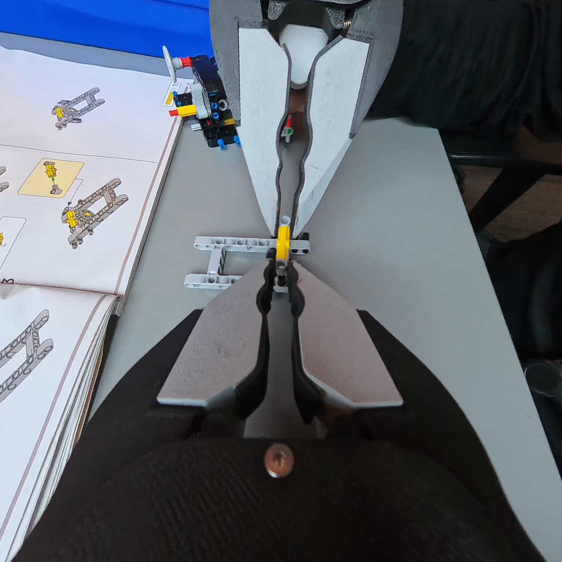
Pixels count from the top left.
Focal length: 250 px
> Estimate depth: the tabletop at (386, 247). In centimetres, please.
21.2 centimetres.
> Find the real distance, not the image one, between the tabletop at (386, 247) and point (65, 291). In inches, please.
9.2 inches.
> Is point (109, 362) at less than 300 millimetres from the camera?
Yes.
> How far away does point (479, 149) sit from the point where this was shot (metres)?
0.315 metres.
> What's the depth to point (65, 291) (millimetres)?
156 millimetres.
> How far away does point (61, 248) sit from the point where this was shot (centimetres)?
17.6 centimetres.
